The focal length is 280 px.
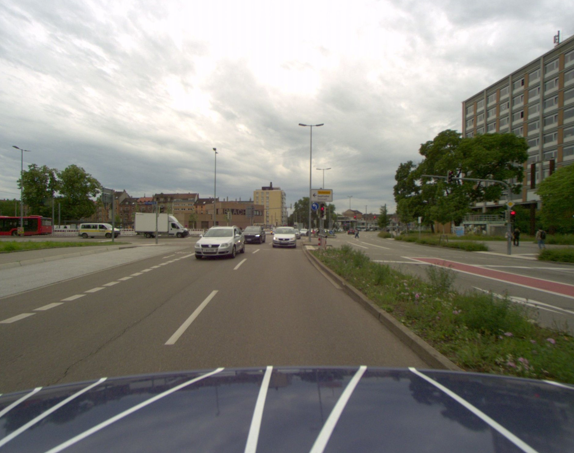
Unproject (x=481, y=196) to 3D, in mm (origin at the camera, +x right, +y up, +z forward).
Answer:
(37564, 5847, 56748)

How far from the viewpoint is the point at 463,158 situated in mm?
49868

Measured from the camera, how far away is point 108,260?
1220cm

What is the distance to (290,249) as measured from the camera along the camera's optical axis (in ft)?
64.5

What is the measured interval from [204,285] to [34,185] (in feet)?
322

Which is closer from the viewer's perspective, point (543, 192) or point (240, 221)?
point (543, 192)

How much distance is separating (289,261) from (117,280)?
6882 millimetres

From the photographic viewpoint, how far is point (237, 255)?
1465 centimetres

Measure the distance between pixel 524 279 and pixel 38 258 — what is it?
1884 cm

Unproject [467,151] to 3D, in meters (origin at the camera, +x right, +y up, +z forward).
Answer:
(31.78, 13.37, 51.52)

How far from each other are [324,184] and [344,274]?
43056 millimetres

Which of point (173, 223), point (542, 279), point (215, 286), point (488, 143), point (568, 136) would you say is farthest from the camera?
point (568, 136)

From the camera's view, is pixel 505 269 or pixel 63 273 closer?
pixel 63 273

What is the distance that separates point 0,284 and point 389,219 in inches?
2379

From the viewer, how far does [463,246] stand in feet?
83.1

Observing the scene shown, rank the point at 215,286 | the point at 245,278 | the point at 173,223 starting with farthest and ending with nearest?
1. the point at 173,223
2. the point at 245,278
3. the point at 215,286

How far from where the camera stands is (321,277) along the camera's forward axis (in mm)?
8649

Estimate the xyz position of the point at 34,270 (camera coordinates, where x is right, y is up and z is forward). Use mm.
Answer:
(-9176, -1606, 9453)

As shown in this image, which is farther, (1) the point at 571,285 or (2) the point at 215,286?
(1) the point at 571,285

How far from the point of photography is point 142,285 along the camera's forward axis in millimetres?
7726

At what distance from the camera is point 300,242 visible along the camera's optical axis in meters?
28.6

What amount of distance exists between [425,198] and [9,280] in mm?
56346

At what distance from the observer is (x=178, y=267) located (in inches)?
423
